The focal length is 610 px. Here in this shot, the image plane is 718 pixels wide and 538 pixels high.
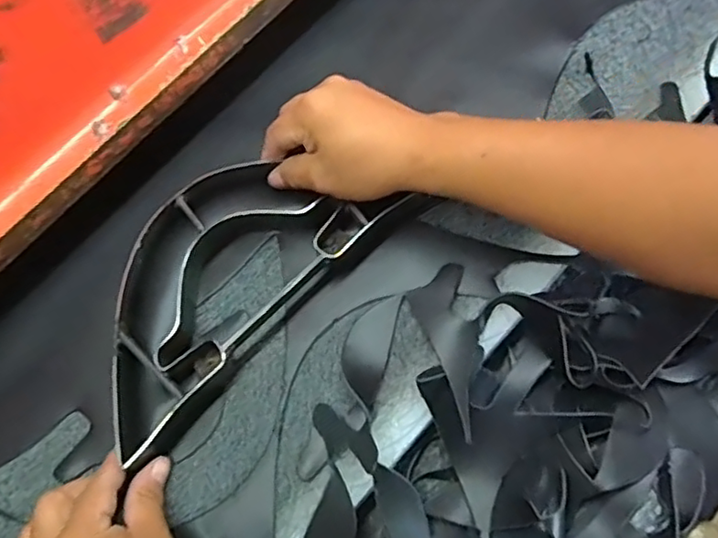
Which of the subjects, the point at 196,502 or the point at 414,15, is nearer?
the point at 196,502

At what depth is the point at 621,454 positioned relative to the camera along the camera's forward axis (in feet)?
1.282

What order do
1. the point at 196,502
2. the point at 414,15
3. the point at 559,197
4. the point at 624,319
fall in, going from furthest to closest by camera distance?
1. the point at 414,15
2. the point at 624,319
3. the point at 196,502
4. the point at 559,197

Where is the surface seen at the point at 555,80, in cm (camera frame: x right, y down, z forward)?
(15.2, -14.5, 47.2)

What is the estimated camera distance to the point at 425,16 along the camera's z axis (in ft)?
1.637

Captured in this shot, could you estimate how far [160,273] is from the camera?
43.7cm

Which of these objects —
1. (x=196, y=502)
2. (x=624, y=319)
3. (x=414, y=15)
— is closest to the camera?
(x=196, y=502)

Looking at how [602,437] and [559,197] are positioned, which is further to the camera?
[602,437]

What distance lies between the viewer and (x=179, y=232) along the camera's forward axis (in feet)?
1.469

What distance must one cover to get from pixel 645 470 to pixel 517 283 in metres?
0.142

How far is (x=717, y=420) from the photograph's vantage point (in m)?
0.389

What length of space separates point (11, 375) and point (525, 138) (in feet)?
1.391

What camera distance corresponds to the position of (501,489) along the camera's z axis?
395mm

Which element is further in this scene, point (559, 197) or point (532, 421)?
point (532, 421)

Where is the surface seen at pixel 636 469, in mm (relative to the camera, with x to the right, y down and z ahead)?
(175, 127, 385)

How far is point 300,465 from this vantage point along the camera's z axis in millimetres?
391

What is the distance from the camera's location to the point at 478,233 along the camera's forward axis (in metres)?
0.433

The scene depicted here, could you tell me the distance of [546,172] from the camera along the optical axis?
13.48 inches

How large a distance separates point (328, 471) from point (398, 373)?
3.04 inches

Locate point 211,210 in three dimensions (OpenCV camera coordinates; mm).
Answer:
(-107, -42, 442)

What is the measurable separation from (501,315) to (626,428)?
0.107 metres

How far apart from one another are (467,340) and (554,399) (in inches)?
2.89

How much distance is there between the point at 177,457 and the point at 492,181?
264 mm
